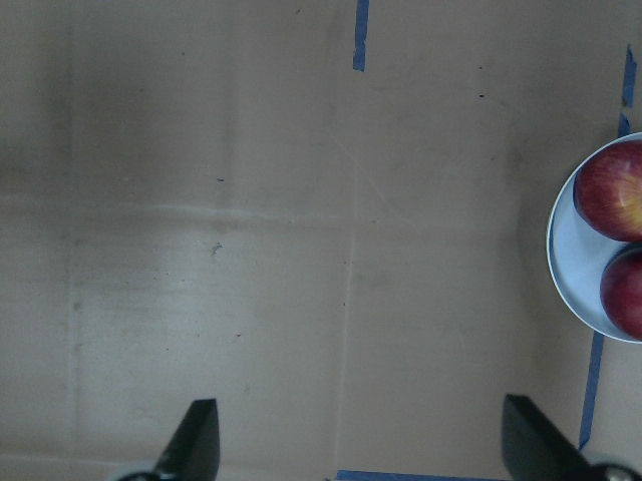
The left/right gap between the gripper fingers and the plate near [578, 251] measures 20.6 centimeters right.
The left/right gap between the gripper fingers and the dark apple near [607, 187] measures 19.6 centimeters right.
In the camera picture, the vertical way to aim at the dark apple near [607, 187] is up.
